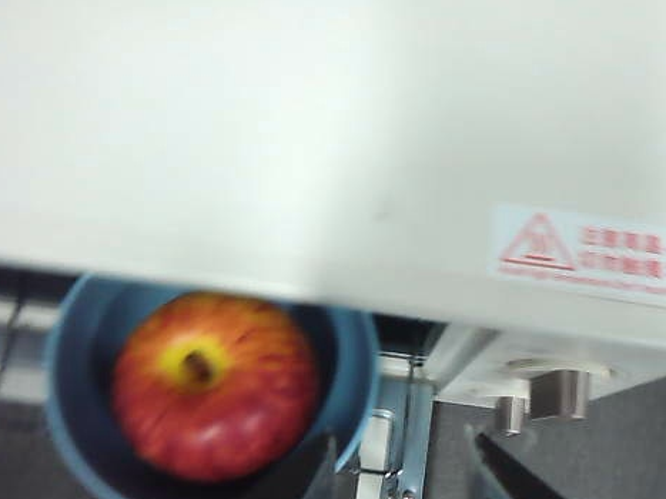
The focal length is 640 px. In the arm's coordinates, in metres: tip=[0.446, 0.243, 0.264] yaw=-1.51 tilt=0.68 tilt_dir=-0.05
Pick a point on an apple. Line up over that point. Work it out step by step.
Apple: at (216, 377)
Going straight down, the gripper lands at: (365, 495)
Gap right in the image ≈ -0.058 m
Gap up in the image ≈ 0.034 m
Image right, in the arm's axes = (cos(yaw), sin(yaw)) = (cos(-1.51), sin(-1.51)) = (0.061, -0.998)
Image up, in the arm's axes = (-sin(yaw), cos(yaw)) = (0.998, 0.061)
Move = gap right * image right + gap up * image up = -0.058 * (0.061, -0.998) + 0.034 * (0.998, 0.061) = (0.030, 0.060) m
Goal = tip + move = (0.446, 0.243) + (0.030, 0.060) = (0.476, 0.303) m
Length of the move = sqrt(0.030^2 + 0.060^2) = 0.067 m
Already lined up (within 0.02 m)? 0.067 >= 0.02, so no
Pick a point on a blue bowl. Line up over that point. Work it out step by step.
Blue bowl: at (101, 308)
Going straight down, the gripper lands at: (365, 495)
Gap right in the image ≈ -0.103 m
Gap up in the image ≈ 0.061 m
Image right, in the arm's axes = (cos(yaw), sin(yaw)) = (cos(-1.51), sin(-1.51)) = (0.061, -0.998)
Image up, in the arm's axes = (-sin(yaw), cos(yaw)) = (0.998, 0.061)
Move = gap right * image right + gap up * image up = -0.103 * (0.061, -0.998) + 0.061 * (0.998, 0.061) = (0.055, 0.107) m
Goal = tip + move = (0.446, 0.243) + (0.055, 0.107) = (0.501, 0.350) m
Length of the move = sqrt(0.055^2 + 0.107^2) = 0.120 m
Already lined up (within 0.02 m)? 0.120 >= 0.02, so no
